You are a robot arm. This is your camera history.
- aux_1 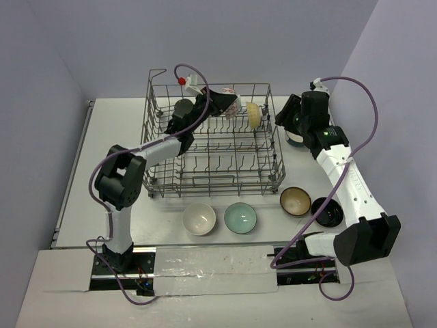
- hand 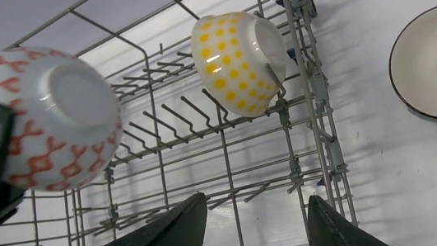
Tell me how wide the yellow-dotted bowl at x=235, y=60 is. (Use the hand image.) The width of the yellow-dotted bowl at x=235, y=60 is 92 mm.
